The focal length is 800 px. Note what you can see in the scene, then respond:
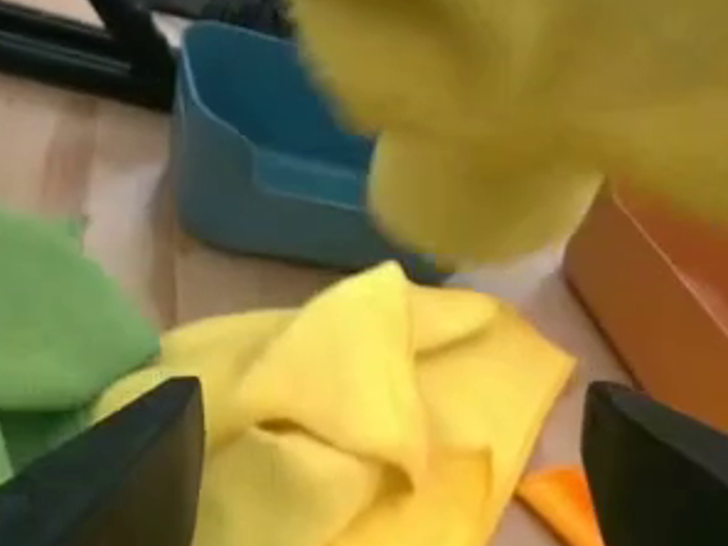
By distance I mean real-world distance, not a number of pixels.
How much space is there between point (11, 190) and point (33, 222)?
0.11 meters

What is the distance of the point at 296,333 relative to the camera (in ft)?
1.01

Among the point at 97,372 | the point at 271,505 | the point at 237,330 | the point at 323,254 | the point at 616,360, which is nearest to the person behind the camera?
the point at 271,505

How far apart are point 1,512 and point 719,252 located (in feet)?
2.05

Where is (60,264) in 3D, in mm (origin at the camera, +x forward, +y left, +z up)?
(309, 120, 3)

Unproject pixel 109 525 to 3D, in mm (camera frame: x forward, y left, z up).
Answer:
(69, 22, -22)

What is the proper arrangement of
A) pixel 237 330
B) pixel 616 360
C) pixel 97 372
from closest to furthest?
1. pixel 97 372
2. pixel 237 330
3. pixel 616 360

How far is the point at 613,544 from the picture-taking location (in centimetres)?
9.7

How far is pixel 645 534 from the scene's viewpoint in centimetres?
9.0

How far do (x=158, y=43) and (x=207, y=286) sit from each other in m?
0.20

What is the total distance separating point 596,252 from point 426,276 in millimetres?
131

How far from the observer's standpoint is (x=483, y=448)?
1.155ft

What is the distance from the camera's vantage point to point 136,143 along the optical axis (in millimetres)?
484

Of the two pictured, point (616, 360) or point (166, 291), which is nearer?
point (166, 291)

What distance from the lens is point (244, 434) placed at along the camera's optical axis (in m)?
0.26

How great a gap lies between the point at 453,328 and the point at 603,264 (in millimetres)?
144

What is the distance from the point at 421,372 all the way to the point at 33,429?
19.3 cm

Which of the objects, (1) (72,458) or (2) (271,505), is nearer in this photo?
(1) (72,458)

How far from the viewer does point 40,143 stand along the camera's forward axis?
1.455 feet

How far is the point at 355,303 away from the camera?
0.36m

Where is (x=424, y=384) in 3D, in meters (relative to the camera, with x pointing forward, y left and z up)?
(0.395, -0.029, -0.055)

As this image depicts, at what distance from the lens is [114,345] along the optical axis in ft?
1.00

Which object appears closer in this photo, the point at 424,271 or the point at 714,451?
the point at 714,451
